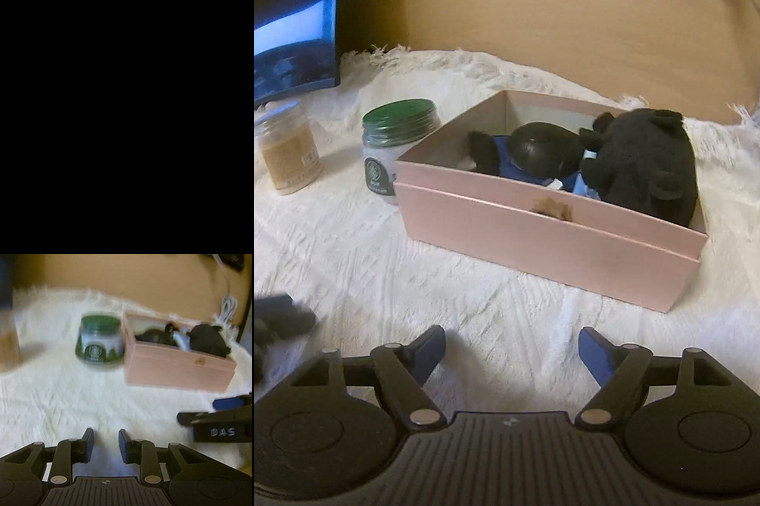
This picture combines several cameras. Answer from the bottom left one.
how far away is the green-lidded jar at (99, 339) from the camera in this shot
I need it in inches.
8.6 inches, roughly.
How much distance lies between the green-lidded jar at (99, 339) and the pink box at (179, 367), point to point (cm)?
The distance is about 12.2 centimeters.
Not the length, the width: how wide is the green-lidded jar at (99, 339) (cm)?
7.2 centimeters
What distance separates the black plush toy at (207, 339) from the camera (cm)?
Depth: 23.1 centimeters.
